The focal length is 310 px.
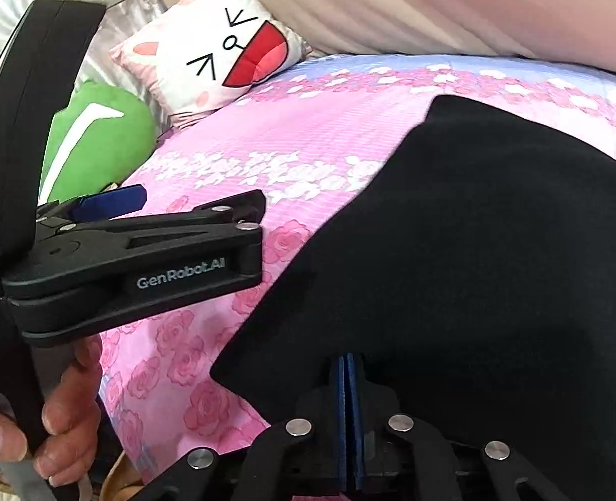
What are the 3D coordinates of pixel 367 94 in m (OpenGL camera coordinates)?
(0.073, 0.210, -0.372)

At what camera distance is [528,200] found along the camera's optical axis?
134 mm

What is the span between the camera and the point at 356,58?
55.2 cm

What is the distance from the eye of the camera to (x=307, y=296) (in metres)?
0.155

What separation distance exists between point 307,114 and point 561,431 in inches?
15.95

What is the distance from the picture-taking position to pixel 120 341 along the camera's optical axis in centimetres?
20.4

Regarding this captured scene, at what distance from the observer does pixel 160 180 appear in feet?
1.407

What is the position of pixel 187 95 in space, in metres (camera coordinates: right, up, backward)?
(-0.277, 0.355, -0.606)

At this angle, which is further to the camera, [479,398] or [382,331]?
[382,331]

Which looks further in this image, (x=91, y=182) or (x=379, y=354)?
(x=91, y=182)

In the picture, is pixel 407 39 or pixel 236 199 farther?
pixel 407 39

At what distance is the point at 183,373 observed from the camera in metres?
0.157

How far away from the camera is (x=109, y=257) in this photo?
7.6 cm

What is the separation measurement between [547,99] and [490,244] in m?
0.267

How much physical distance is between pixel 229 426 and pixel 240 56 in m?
0.702

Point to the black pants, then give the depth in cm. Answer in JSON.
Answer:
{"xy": [511, 261], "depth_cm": 11.9}

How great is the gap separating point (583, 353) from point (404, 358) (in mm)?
78

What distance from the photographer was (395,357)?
0.387 ft
